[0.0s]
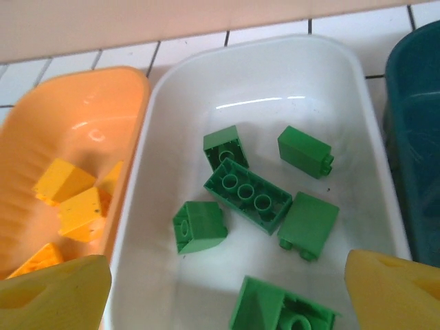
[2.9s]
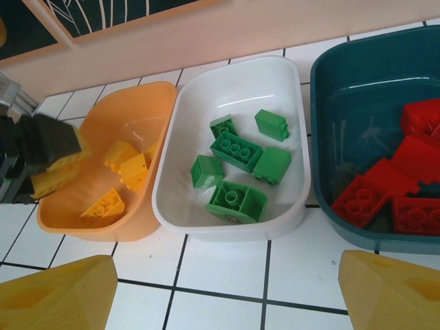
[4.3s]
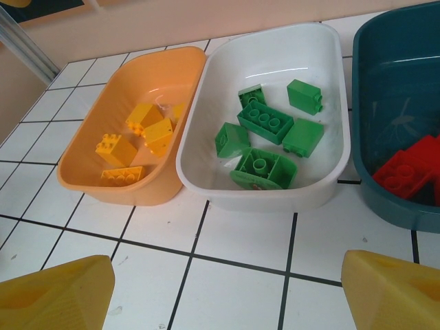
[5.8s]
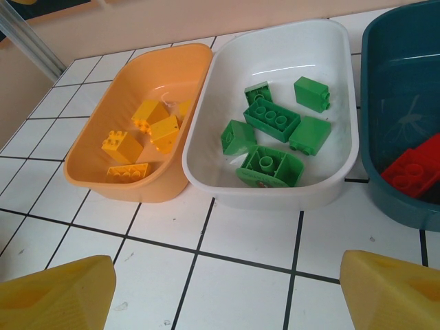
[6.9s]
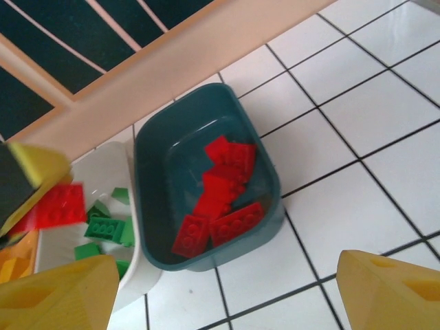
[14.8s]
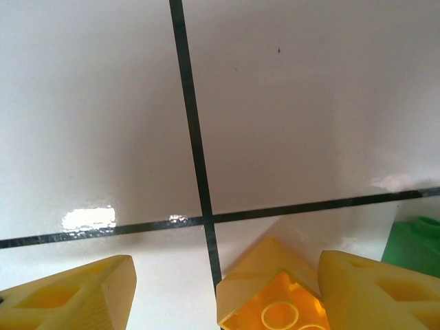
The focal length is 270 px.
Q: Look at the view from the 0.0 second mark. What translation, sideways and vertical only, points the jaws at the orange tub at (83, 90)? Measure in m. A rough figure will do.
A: 0.15 m left, 0.02 m up
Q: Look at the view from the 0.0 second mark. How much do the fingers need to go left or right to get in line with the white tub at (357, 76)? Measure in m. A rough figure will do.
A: 0.09 m right
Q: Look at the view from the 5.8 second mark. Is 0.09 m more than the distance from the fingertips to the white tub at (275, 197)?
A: Nope
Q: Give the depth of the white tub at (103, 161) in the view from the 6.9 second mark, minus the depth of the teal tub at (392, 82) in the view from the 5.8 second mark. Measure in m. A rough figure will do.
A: 0.13 m
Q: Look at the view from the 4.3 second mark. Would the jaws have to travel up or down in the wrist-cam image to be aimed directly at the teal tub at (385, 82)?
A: Up
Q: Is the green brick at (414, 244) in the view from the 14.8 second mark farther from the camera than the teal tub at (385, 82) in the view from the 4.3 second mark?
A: Nope
